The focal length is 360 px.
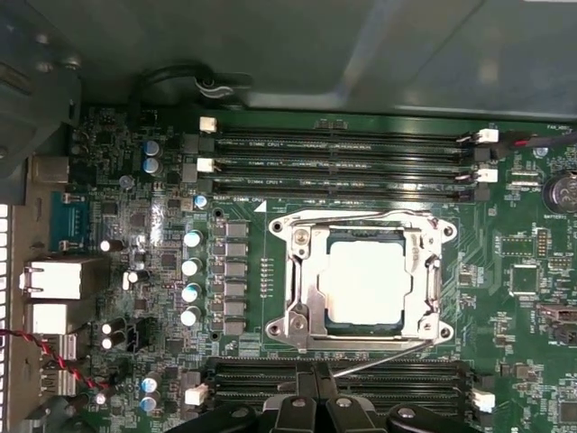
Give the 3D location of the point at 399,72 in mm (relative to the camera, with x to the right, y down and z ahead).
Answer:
(47, -63, 149)

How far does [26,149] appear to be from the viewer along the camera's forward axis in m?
0.136

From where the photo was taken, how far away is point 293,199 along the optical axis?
0.193 meters

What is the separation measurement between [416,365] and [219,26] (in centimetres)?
18.6

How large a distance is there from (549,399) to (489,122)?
0.159 meters

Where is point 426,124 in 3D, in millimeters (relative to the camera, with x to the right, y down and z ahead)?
(76, -53, 195)

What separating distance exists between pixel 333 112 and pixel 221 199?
78 millimetres

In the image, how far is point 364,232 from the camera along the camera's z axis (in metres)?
0.191

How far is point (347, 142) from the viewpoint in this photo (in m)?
0.194

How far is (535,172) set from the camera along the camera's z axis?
19.9 centimetres

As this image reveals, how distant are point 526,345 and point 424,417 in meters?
0.137

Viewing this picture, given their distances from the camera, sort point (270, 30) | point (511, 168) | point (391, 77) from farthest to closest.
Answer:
point (511, 168) → point (391, 77) → point (270, 30)

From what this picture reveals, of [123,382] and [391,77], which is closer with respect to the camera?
[391,77]

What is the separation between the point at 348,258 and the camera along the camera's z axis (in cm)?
18.6

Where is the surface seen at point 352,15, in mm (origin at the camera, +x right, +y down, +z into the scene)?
(20, -65, 112)

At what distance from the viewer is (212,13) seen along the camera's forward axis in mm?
114

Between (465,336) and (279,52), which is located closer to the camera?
(279,52)

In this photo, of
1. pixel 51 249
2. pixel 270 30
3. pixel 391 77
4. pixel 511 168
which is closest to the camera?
pixel 270 30

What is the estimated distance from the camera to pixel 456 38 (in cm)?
12.0

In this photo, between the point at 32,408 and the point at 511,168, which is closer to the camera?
the point at 32,408

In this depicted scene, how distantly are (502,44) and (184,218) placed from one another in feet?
0.523

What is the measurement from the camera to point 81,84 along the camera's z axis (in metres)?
0.166

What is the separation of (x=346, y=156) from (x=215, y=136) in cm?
7.1
